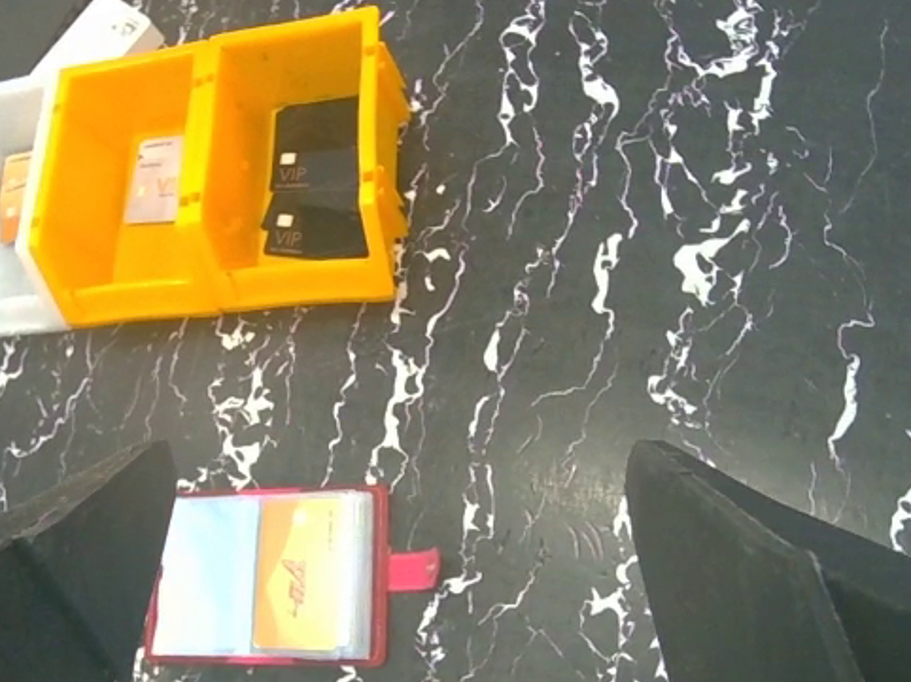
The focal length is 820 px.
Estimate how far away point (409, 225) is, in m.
0.550
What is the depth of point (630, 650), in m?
0.433
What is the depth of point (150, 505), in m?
0.136
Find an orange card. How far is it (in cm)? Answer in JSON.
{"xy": [293, 597], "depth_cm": 47.8}
